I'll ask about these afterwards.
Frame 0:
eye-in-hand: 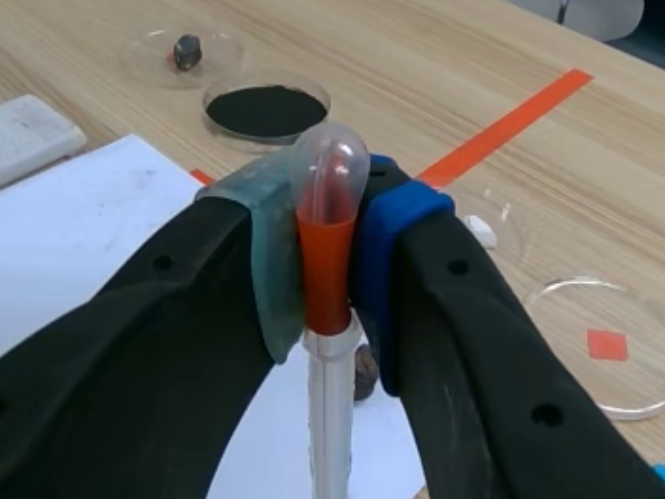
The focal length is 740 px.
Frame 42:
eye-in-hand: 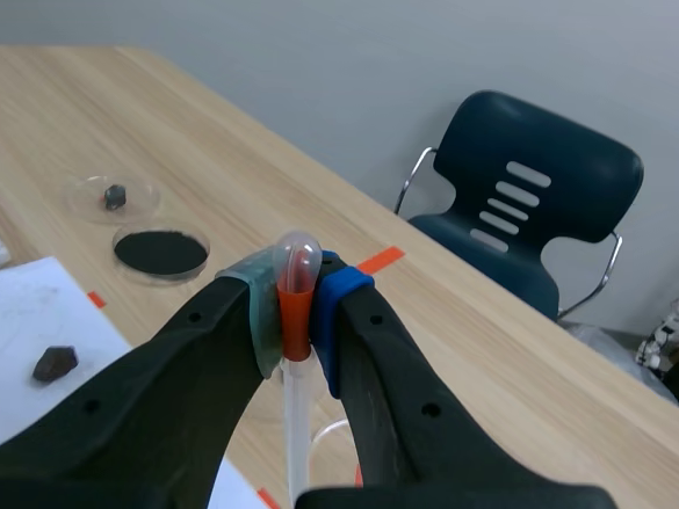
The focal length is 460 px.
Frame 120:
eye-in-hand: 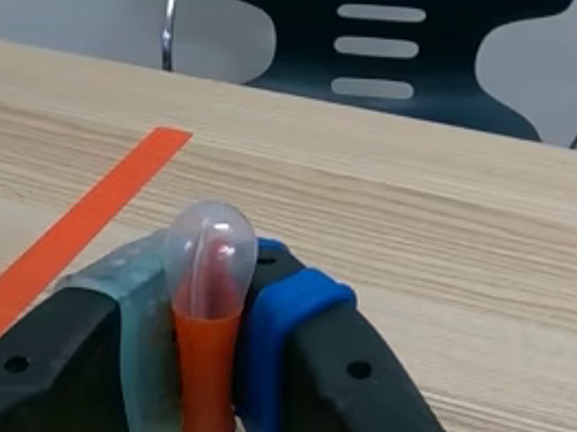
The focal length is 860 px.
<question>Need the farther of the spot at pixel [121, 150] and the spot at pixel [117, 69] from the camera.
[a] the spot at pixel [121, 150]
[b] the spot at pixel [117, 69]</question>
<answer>[b]</answer>
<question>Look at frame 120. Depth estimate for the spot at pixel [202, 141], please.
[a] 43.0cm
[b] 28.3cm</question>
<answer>[a]</answer>
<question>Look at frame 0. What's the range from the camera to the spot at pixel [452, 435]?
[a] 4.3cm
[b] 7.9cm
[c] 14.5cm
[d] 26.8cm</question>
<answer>[b]</answer>
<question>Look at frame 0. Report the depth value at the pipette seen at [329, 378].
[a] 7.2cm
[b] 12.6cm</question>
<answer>[b]</answer>
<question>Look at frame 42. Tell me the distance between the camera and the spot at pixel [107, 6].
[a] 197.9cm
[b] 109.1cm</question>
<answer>[b]</answer>
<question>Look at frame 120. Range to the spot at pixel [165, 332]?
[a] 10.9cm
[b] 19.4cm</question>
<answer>[a]</answer>
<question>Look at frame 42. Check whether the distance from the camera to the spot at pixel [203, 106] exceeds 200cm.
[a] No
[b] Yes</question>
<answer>[a]</answer>
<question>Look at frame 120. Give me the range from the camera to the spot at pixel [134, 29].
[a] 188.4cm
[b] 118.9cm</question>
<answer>[b]</answer>
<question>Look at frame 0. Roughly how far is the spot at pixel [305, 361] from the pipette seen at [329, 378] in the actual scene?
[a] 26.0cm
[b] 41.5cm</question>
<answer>[a]</answer>
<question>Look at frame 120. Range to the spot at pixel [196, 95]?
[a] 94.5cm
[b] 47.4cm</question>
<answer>[b]</answer>
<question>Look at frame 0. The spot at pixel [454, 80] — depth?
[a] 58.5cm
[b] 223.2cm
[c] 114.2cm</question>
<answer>[a]</answer>
